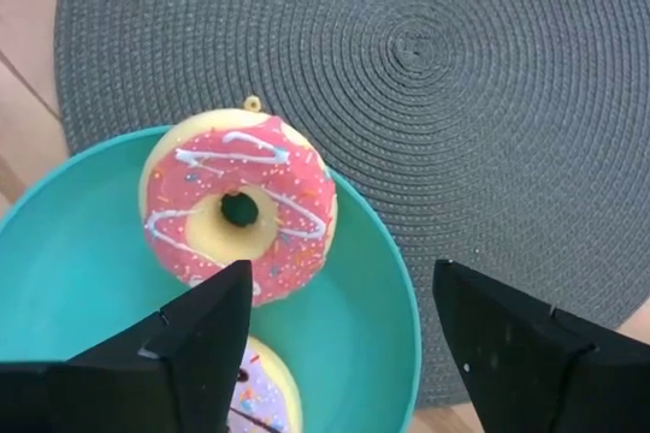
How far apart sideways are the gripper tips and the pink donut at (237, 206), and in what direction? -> Left: 4.4 cm
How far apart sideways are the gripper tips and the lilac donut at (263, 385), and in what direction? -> Left: 3.3 cm
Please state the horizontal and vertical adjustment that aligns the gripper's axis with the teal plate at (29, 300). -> Left: 14.3 cm; down: 4.4 cm
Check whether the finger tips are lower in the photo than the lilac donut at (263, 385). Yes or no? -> No
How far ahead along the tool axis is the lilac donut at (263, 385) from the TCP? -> ~3.3 cm
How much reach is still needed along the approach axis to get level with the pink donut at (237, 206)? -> ~6.5 cm
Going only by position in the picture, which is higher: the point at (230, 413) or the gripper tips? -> The gripper tips
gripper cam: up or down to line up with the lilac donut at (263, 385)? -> Down
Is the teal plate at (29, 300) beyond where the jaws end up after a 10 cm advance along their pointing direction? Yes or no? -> No
